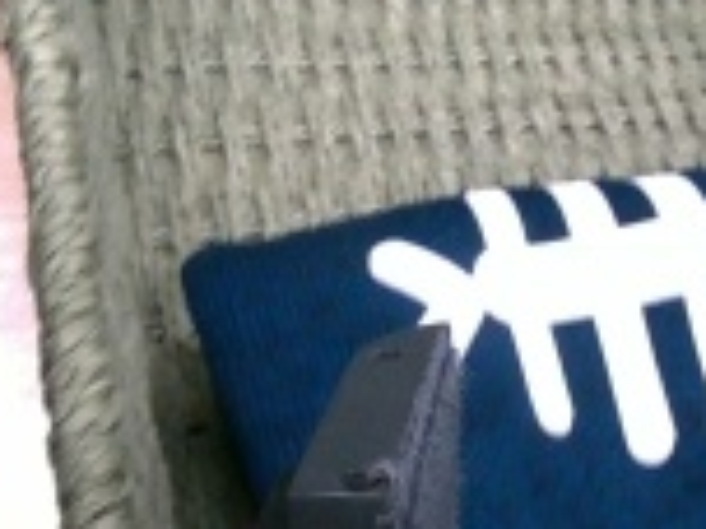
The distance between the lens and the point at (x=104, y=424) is 11 cm.
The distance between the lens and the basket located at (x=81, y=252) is 12 cm.
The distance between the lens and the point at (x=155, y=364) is 24 cm.
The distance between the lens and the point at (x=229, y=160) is 27 cm.
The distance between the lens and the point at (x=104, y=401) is 11 cm.
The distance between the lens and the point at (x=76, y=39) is 14 cm.
